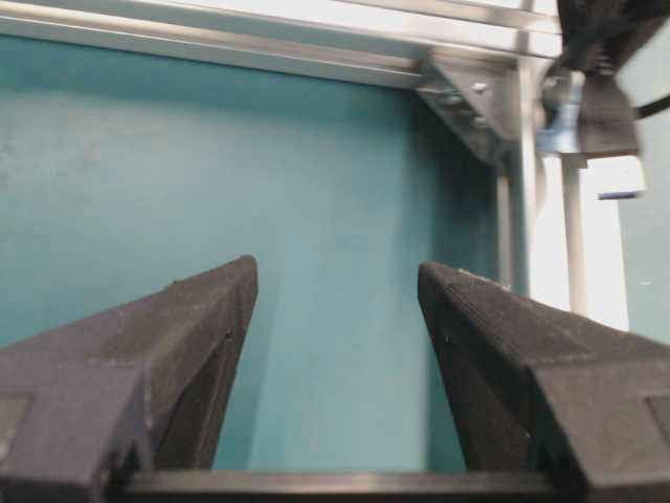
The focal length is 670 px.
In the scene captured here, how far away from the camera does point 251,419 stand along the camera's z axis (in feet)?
0.666

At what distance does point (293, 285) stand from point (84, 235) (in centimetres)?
7.0

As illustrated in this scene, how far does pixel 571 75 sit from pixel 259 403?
5.50 inches

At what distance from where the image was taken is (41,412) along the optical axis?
0.090 meters

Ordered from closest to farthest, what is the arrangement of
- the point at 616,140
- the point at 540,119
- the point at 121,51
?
1. the point at 616,140
2. the point at 540,119
3. the point at 121,51

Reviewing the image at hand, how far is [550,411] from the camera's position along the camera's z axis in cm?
8.2

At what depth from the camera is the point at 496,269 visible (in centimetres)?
22.8

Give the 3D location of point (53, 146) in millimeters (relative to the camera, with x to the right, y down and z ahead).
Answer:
(-91, -34, 225)

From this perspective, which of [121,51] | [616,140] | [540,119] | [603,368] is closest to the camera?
[603,368]

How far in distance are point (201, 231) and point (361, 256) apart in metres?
0.055

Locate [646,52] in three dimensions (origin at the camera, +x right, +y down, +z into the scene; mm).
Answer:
(138, -83, 282)

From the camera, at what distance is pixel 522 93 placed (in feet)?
0.732

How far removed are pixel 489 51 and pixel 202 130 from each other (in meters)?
0.103

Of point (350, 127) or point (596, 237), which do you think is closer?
point (596, 237)

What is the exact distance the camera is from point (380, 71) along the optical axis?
0.243 meters

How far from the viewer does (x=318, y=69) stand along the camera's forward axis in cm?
24.4

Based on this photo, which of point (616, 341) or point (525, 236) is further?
point (525, 236)

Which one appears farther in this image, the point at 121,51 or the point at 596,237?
the point at 121,51

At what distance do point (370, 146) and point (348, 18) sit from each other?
0.046 m

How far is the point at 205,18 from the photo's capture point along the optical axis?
0.223m

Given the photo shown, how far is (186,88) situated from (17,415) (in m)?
0.171

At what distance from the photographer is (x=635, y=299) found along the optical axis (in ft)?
0.785

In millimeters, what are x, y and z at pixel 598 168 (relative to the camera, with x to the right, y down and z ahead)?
(79, -23, 190)
